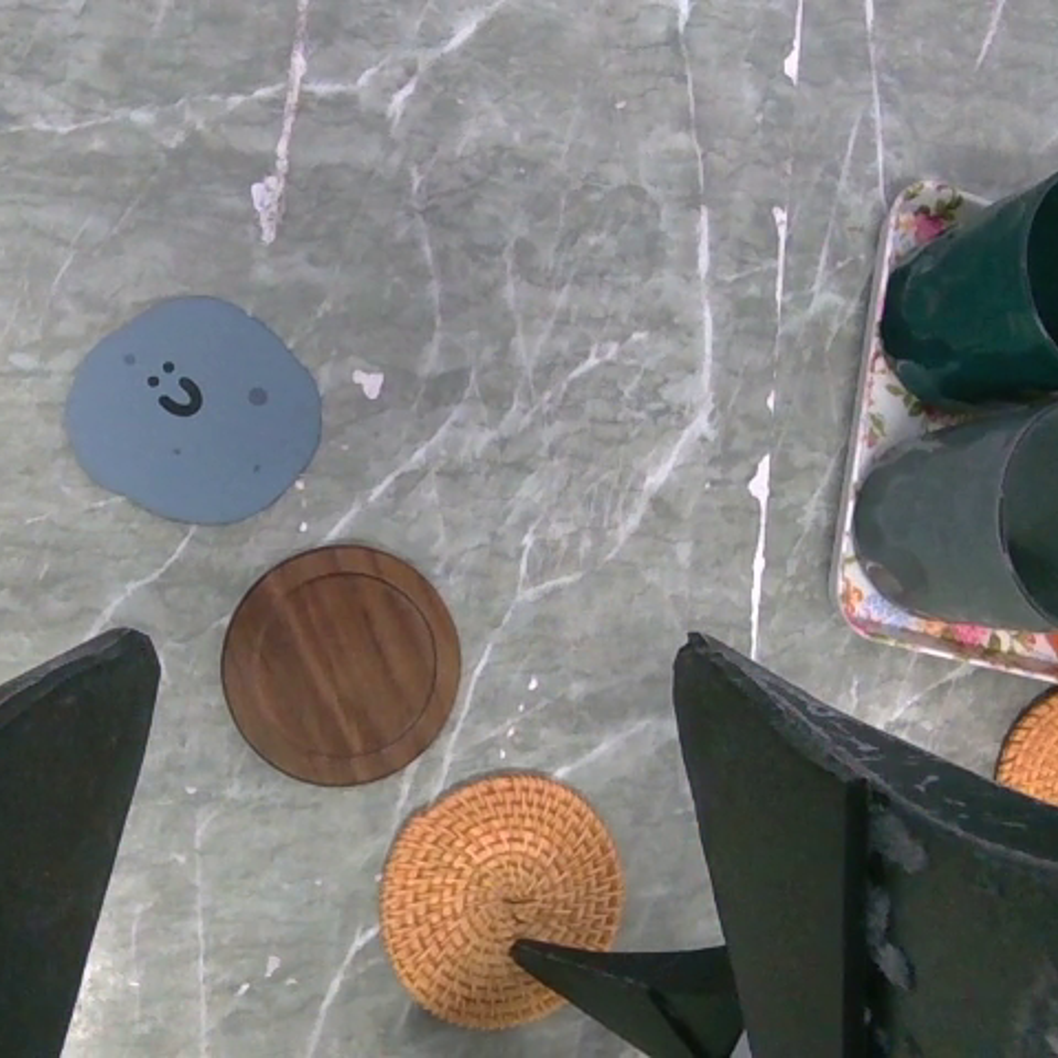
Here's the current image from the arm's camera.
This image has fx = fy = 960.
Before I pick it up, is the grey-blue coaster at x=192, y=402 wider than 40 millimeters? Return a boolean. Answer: True
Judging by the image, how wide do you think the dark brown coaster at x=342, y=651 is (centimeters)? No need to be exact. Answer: 9
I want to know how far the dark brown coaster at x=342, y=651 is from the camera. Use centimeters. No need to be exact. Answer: 36
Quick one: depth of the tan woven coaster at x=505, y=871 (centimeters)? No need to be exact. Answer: 37
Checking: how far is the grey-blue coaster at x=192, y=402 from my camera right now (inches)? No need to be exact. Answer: 14
